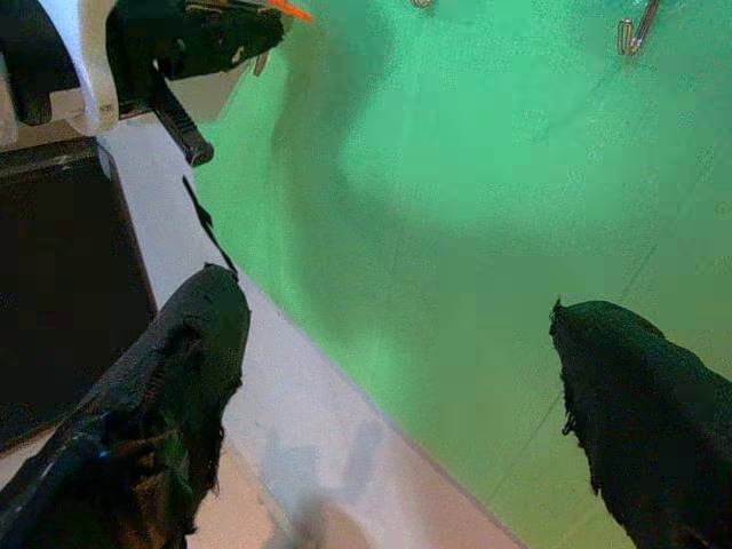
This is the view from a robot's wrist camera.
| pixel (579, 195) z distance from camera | 18.5 centimeters |
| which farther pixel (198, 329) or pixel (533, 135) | Pixel (533, 135) |
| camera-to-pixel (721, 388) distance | 6.6 centimeters |
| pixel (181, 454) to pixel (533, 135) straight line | 17.5 centimeters |
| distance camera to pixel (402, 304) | 29.4 centimeters |
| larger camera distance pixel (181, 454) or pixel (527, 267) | Pixel (527, 267) |
